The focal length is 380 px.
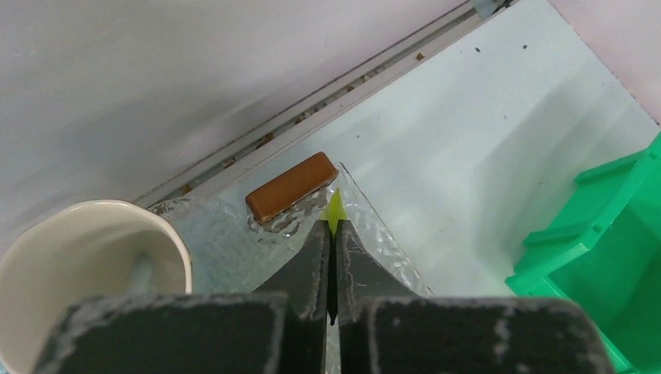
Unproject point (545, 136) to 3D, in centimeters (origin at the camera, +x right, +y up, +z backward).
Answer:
(22.1, 5.2, -37.6)

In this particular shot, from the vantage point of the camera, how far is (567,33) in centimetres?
41.9

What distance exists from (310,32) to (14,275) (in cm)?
23.1

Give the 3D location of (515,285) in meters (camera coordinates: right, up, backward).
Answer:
(0.148, -0.079, -0.294)

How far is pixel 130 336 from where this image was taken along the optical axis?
33mm

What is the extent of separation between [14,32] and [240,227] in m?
0.185

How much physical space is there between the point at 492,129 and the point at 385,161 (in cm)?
12.1

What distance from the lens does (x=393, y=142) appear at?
342 mm

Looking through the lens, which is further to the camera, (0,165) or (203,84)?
(203,84)

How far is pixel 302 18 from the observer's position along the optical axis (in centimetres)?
26.0

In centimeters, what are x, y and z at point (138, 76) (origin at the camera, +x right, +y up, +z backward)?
(-10.6, 6.1, -20.8)

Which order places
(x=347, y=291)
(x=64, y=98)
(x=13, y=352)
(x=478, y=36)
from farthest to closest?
(x=478, y=36) → (x=64, y=98) → (x=13, y=352) → (x=347, y=291)

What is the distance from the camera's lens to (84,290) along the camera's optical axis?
0.212 metres

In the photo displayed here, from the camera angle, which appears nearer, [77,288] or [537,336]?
[537,336]

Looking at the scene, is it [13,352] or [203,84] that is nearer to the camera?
[13,352]

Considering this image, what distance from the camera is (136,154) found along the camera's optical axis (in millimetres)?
276

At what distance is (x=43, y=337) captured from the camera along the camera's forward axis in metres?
0.170

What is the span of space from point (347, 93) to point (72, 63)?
0.267m

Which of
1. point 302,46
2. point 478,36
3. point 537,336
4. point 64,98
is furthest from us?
point 478,36

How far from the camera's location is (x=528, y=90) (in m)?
0.387

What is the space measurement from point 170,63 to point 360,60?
231 mm

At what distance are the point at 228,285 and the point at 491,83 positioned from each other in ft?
1.046

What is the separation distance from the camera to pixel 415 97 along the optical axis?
359 millimetres
